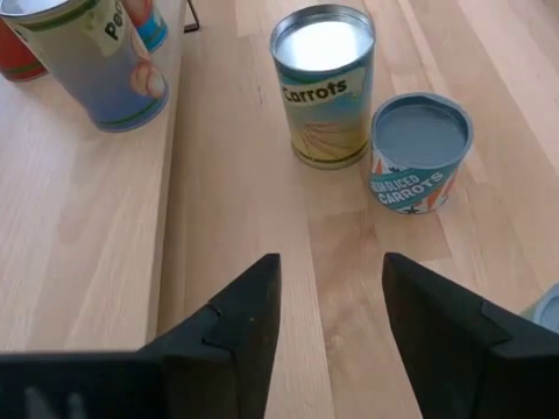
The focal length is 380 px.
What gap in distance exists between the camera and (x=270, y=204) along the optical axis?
11.77 inches

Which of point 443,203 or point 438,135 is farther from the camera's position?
point 443,203

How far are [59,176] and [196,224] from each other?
0.343ft

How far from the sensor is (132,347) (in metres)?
0.212

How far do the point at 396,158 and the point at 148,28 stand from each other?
243 mm

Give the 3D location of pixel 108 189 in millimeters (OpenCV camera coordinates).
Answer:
(-120, -14, 273)

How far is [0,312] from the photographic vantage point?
0.779ft

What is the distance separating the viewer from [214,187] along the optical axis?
0.316m

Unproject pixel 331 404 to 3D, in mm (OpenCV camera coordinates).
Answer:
(31, 116, 221)

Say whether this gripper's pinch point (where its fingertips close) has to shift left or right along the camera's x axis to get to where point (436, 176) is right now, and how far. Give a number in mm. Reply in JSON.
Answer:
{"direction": "right", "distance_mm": 83}

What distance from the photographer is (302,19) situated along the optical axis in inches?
9.70

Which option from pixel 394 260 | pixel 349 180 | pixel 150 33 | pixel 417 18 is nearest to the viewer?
pixel 394 260

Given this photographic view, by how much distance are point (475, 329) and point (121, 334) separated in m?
0.204

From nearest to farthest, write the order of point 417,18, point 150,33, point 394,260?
point 394,260
point 150,33
point 417,18

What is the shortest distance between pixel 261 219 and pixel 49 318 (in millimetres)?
149

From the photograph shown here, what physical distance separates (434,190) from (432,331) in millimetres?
192

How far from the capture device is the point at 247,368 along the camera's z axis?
0.209ft

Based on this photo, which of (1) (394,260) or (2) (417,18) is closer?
(1) (394,260)

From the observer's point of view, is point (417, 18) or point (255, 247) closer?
point (255, 247)

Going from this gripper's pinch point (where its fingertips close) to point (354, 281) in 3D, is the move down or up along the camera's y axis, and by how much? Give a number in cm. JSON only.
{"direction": "down", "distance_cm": 3.1}

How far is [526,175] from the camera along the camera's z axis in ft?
0.891

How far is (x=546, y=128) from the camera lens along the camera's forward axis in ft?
0.947

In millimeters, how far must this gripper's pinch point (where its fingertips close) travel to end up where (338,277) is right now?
155

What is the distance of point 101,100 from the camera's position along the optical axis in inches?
10.91

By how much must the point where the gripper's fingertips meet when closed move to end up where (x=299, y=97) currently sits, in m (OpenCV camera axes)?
(-0.004, -0.092, 0.136)

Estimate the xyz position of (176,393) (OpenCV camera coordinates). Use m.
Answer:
(-0.010, 0.018, 0.037)
